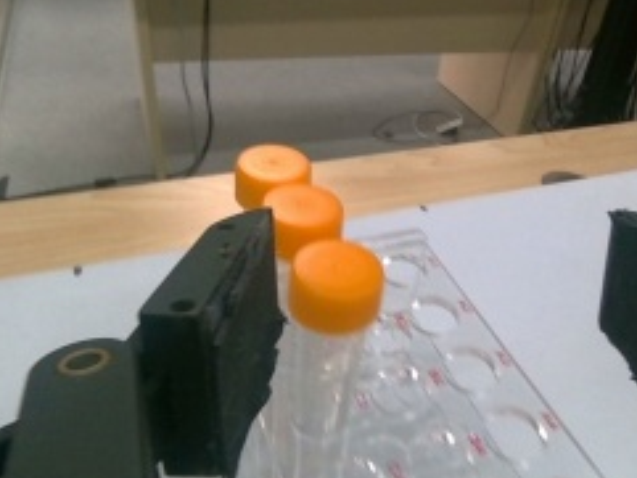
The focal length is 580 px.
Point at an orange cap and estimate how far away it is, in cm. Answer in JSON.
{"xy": [339, 268], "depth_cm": 12.5}
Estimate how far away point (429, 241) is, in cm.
34.0
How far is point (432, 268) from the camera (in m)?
0.21
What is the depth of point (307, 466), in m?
0.14
